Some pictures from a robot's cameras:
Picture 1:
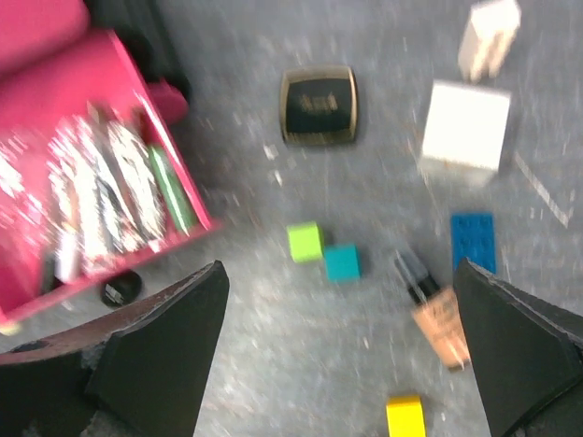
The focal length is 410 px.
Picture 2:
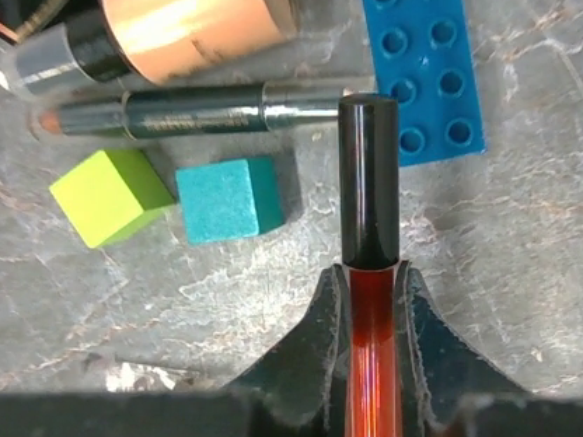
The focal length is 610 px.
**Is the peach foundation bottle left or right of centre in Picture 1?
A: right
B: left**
A

